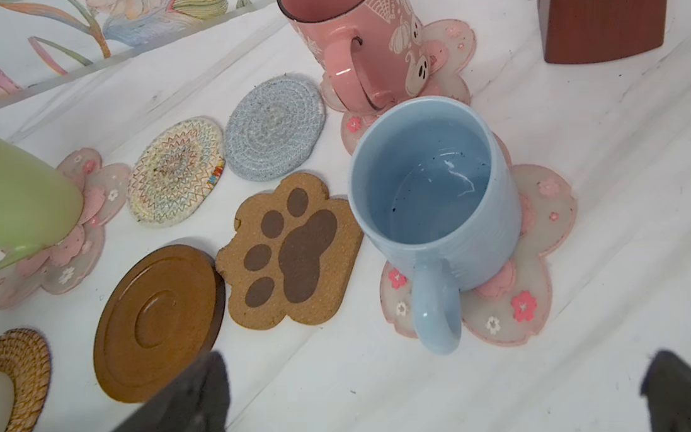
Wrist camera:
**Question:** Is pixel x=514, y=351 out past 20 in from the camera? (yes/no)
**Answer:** No.

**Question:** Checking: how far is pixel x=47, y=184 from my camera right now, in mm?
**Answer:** 453 mm.

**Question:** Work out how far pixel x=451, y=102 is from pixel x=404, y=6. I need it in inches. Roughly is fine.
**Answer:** Around 4 in.

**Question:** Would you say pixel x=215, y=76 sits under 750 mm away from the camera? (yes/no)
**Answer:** Yes.

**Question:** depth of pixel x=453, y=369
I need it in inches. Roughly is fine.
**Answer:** Maybe 11 in.

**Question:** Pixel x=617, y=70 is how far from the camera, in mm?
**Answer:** Estimated at 287 mm.

